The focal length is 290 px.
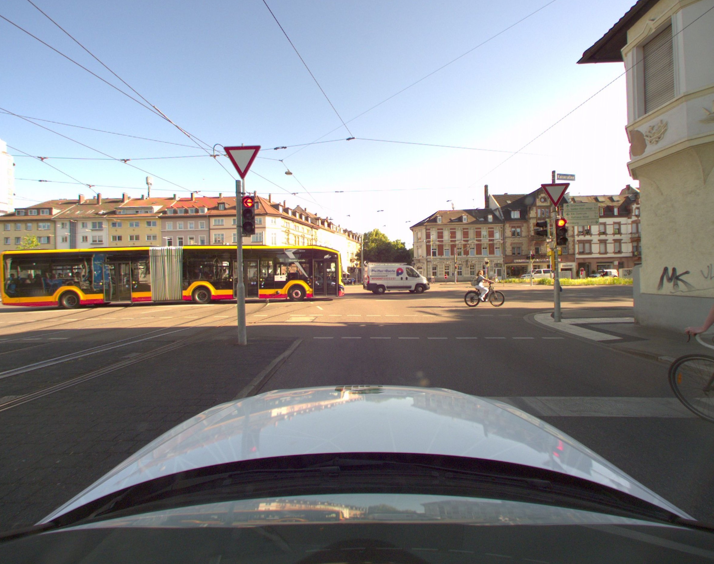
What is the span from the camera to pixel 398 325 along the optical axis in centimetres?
868

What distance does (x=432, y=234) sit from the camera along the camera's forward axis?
57.6m

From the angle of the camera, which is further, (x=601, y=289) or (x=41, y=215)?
(x=41, y=215)

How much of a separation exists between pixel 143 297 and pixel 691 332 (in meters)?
19.7

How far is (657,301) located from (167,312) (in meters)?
16.6

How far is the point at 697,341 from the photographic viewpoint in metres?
2.97

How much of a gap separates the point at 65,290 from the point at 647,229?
24.2 metres

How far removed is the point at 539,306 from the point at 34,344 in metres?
16.9

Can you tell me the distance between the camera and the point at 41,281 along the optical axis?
15731 mm

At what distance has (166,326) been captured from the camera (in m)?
8.92

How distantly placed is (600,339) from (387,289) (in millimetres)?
15420

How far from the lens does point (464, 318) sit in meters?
10.2

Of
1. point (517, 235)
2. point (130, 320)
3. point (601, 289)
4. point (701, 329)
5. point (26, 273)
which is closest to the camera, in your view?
point (701, 329)

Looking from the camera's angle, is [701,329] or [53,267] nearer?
[701,329]

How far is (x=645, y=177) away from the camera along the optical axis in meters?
7.39

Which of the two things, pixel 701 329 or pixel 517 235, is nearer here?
pixel 701 329

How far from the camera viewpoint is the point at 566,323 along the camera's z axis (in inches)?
343

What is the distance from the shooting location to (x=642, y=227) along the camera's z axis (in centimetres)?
751

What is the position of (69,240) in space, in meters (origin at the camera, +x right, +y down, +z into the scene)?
(-57.32, -8.23, 57.75)

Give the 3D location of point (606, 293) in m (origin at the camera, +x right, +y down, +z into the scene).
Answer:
(16.53, 0.70, 19.58)

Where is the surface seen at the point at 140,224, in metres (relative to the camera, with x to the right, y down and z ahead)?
(-43.21, -11.44, 57.90)

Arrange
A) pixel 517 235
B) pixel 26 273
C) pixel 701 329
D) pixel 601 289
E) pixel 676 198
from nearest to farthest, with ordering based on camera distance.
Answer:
1. pixel 701 329
2. pixel 676 198
3. pixel 26 273
4. pixel 601 289
5. pixel 517 235

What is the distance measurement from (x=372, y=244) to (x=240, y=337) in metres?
60.2
